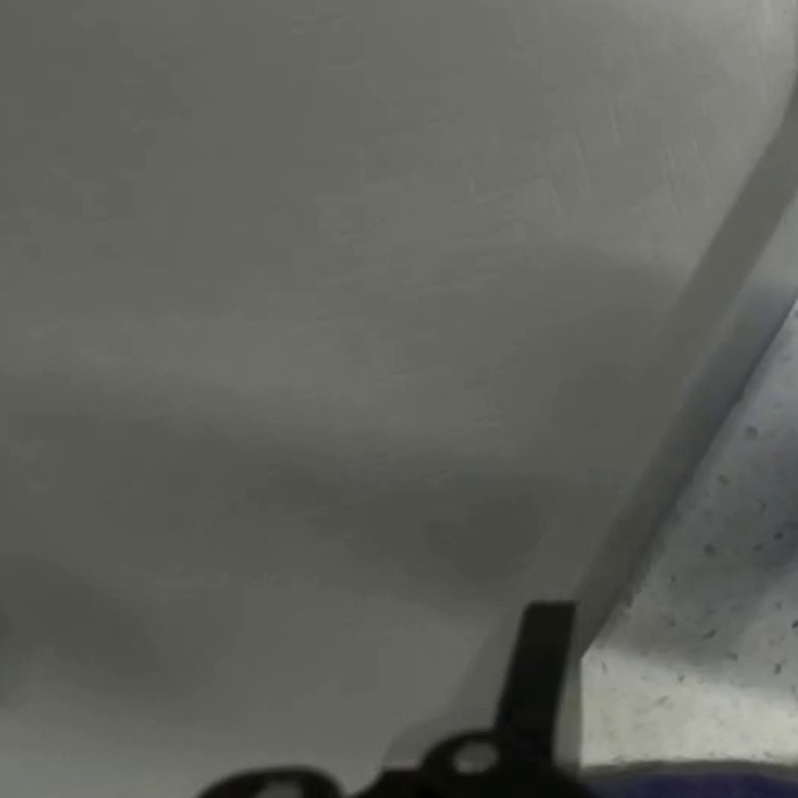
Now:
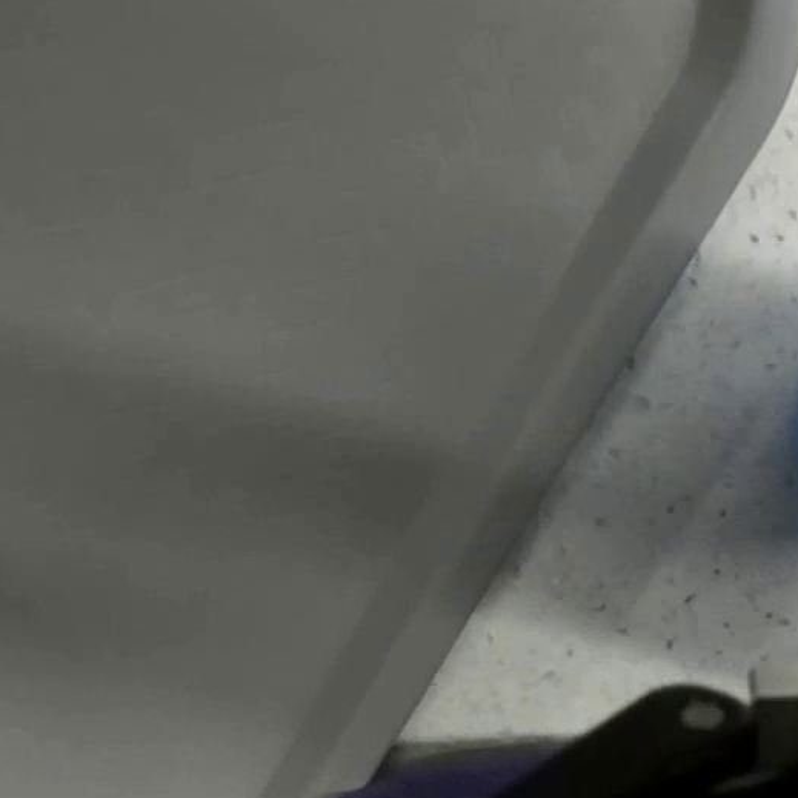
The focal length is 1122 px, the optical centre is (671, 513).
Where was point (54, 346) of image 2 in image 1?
[192, 397]
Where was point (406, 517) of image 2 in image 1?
[523, 550]
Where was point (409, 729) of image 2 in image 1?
hidden
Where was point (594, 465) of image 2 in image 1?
[703, 494]
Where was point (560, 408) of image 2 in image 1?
[674, 440]
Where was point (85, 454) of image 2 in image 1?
[220, 498]
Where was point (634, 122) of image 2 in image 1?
[740, 164]
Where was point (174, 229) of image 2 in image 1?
[305, 283]
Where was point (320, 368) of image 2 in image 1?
[442, 409]
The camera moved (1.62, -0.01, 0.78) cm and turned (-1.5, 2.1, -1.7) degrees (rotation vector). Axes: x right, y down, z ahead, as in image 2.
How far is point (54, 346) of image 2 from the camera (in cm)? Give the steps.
Same point in image 1: (192, 397)
Lens distortion: small
Without the rotation = (192, 397) rotated by (1.5, -2.1, 1.7) degrees = (145, 350)
Parallax in x = 145 − 54 = 91 px
Pixels from centre = 145 − 671 = -526 px
Depth = (focal length × move right − pixels from centre × move ahead) ÷ parallax = (1122 × 1.62 − (-526) × 0.78) ÷ 91 = (1817.64 − (-410.28)) ÷ 91 = 2227.92 ÷ 91 = 24.5 cm
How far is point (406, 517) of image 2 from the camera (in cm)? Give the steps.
Same point in image 1: (523, 550)
Lens distortion: small
Without the rotation = (523, 550) rotated by (1.5, -2.1, 1.7) degrees = (480, 516)
Parallax in x = 480 − 406 = 74 px
Pixels from centre = 480 − 671 = -191 px
Depth = (focal length × move right − pixels from centre × move ahead) ÷ parallax = (1122 × 1.62 − (-191) × 0.78) ÷ 74 = (1817.64 − (-148.98)) ÷ 74 = 1966.62 ÷ 74 = 26.6 cm
